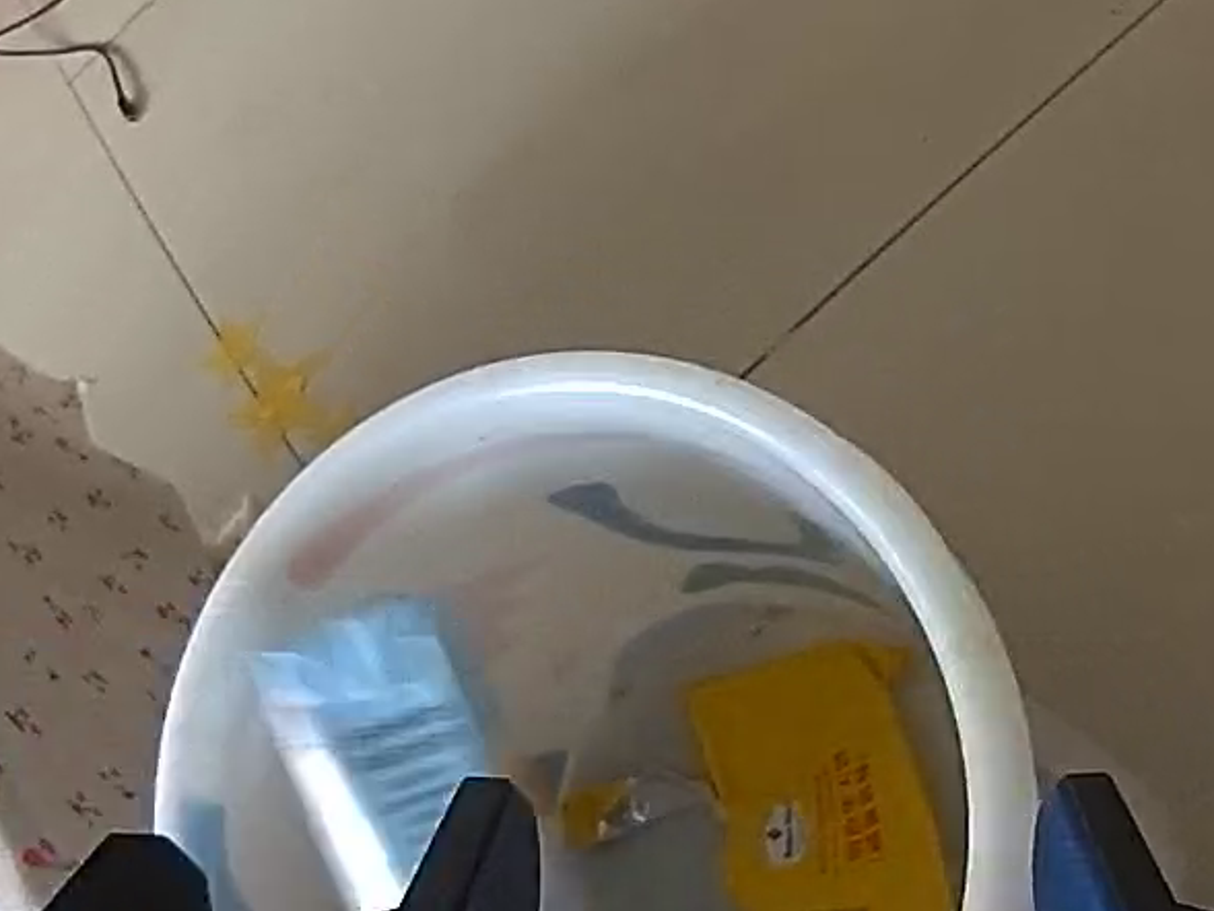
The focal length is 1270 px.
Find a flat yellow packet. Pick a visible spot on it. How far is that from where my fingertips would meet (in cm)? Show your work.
Where the fingertips would meet: at (801, 836), depth: about 12.9 cm
Flat yellow packet: at (835, 831), depth: about 35.9 cm
Ahead = object depth - fingertip depth = 35.9 - 12.9 = 23.0 cm
Right of the fingertips: about 1.2 cm
Down from the fingertips: about 6.3 cm
Total distance = sqrt(ahead^2 + right^2 + down^2) = sqrt(23.0^2 + 1.2^2 + 6.3^2) = 23.9 cm
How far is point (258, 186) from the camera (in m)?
0.714
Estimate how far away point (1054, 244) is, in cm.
57.6
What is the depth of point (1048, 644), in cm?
52.0
